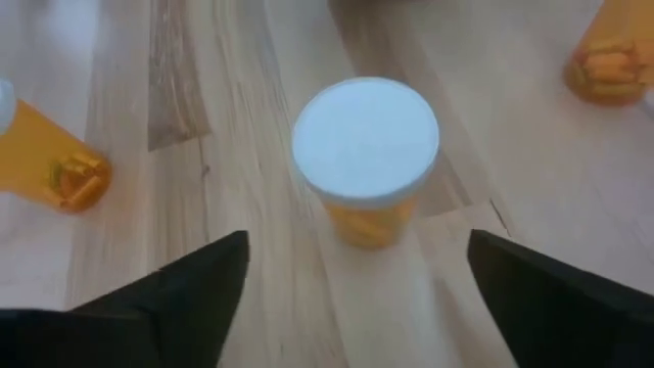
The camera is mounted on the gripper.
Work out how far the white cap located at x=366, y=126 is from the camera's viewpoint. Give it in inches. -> About 4.2 inches
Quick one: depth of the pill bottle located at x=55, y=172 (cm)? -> About 16.6 centimeters
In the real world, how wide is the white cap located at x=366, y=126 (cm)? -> About 4.5 centimeters
